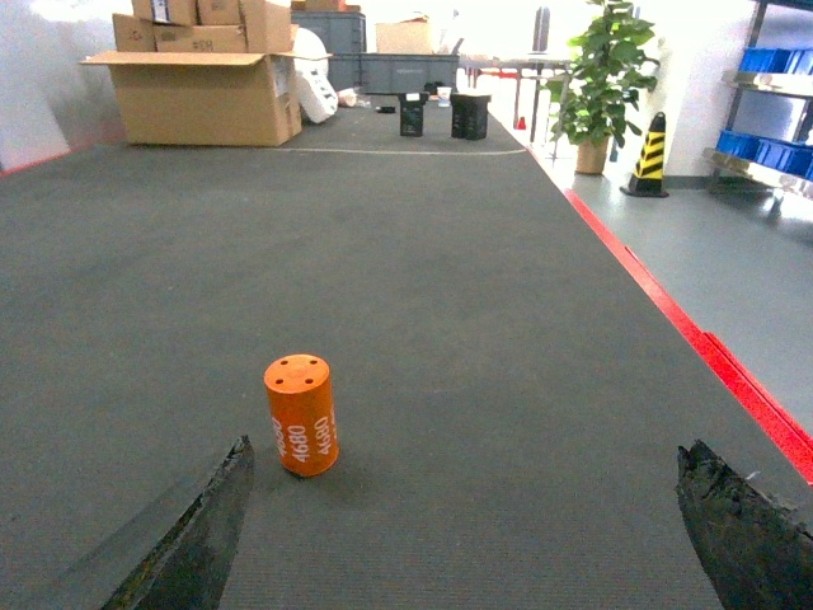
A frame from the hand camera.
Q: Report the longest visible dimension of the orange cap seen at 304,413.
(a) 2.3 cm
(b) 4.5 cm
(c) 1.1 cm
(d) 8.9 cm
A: d
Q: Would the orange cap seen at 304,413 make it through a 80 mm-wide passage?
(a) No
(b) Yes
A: b
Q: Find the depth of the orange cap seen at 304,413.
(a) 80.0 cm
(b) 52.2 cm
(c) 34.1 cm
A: c
